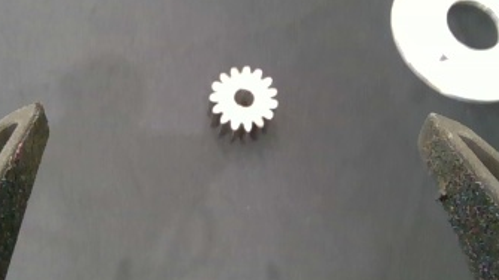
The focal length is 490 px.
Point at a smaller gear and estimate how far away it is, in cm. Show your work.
Pixel: (245, 93)
Endpoints: (239, 70), (247, 132)
Size in the image = √((247 − 239)² + (132 − 70)²) = 63 px
Physical size ≈ 4.9 cm
Distance from the camera = focal length × physical size / size in the image = 490 × 4.9 / 63 = 38.1 cm
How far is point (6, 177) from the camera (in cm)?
9.7
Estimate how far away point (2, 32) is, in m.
0.402
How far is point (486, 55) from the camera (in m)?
0.403
